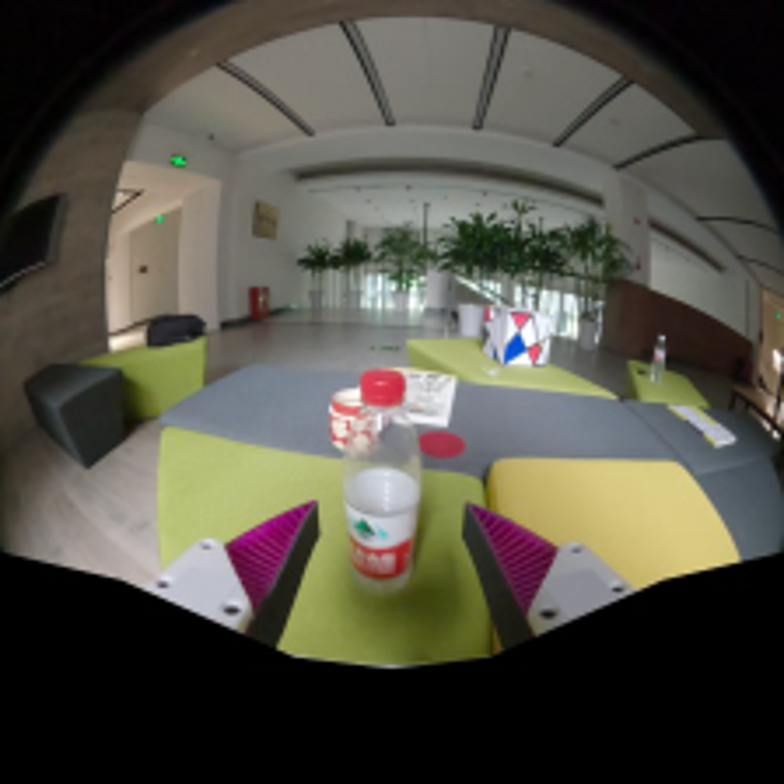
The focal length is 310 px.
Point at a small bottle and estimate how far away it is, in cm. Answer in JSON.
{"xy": [383, 460], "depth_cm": 21.7}
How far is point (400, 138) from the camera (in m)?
3.393
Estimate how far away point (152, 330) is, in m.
1.337
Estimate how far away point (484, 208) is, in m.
6.324
